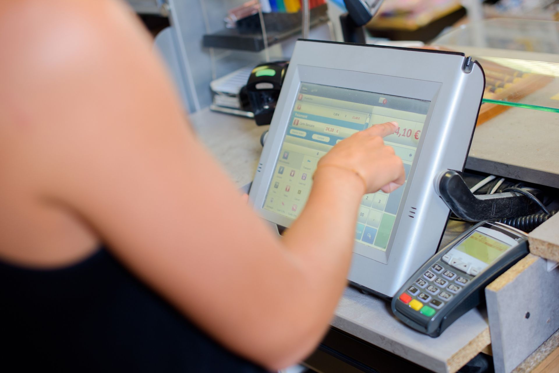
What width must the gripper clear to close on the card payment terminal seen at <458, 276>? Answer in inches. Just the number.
3
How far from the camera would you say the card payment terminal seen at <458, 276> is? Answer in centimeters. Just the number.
87
